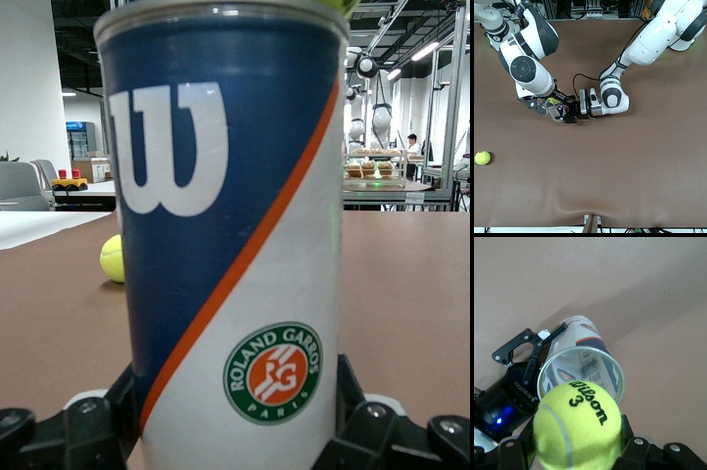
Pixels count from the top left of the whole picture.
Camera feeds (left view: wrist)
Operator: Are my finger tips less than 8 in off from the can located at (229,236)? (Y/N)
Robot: Y
